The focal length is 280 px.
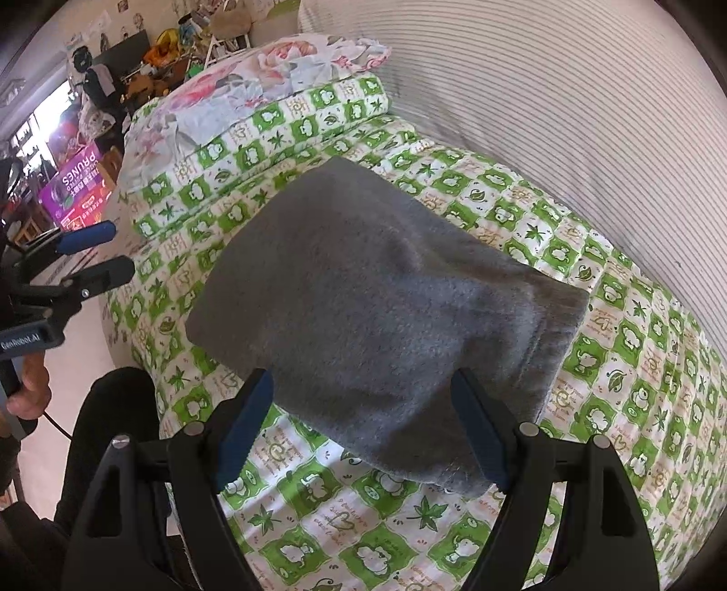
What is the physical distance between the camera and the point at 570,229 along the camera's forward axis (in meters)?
0.254

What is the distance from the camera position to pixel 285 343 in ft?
0.556

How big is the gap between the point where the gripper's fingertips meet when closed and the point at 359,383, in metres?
0.032

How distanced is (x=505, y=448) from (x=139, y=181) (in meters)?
0.425

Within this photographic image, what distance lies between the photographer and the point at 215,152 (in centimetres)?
30.7

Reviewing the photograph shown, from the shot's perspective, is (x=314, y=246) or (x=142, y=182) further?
(x=142, y=182)

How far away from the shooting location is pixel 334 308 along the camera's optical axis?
0.175 metres

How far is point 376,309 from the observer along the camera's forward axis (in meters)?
0.173

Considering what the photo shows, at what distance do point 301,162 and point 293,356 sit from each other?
0.312 m

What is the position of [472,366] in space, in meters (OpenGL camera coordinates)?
(0.066, -0.039, -0.153)

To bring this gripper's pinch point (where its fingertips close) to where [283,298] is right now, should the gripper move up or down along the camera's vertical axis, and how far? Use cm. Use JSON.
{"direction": "up", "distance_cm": 3.7}

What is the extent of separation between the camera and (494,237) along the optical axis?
26.0 centimetres

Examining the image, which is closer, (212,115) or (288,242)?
(288,242)

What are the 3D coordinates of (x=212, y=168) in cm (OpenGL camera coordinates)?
(-20.2, 17.9, -31.6)

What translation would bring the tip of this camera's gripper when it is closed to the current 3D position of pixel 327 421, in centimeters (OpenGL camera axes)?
(-2.1, -3.5, -2.5)

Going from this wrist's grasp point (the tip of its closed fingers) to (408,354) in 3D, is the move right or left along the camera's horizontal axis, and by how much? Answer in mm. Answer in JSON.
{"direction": "right", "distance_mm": 27}

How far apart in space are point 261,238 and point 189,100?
25.8 cm

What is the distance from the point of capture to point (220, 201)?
34.0 centimetres

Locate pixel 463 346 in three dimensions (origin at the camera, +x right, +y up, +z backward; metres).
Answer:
(0.062, -0.028, -0.160)

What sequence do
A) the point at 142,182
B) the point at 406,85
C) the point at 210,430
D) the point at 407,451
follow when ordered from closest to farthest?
the point at 210,430 → the point at 407,451 → the point at 142,182 → the point at 406,85

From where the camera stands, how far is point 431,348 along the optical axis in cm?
16.2

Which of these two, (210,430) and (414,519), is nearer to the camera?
(210,430)

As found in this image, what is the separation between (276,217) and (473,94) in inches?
13.91

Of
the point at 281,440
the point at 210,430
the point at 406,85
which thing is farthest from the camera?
the point at 406,85

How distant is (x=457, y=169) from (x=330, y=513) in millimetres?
379

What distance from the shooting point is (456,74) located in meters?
0.306

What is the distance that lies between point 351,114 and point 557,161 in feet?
1.054
